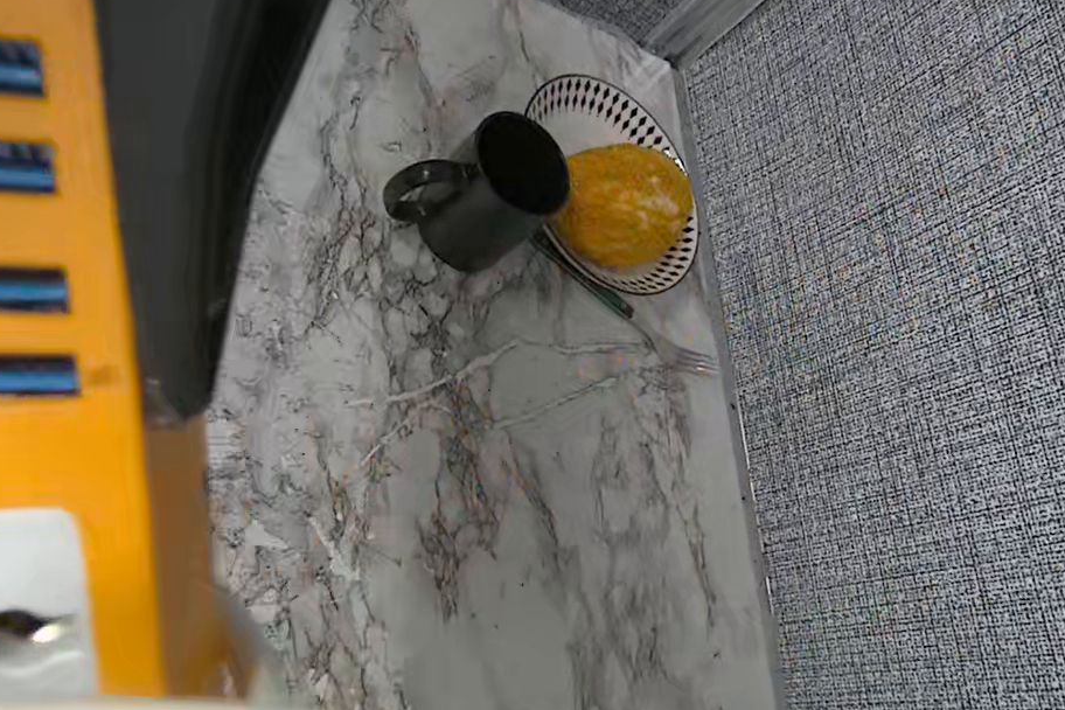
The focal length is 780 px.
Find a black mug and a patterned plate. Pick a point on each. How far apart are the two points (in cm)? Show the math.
Black mug: pixel (477, 199), depth ≈ 55.5 cm
Patterned plate: pixel (593, 116), depth ≈ 75.3 cm
Difference across the image ≈ 13.3 cm
Depth difference = 75.3 − 55.5 = 19.8 cm
Total distance = √(difference across the image² + depth difference²) = √(13.3² + 19.8²) = 23.9 cm
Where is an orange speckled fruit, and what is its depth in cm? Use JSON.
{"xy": [624, 218], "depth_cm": 67.2}
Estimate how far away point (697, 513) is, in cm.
71.8
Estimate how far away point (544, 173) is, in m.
0.60
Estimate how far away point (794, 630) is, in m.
0.76
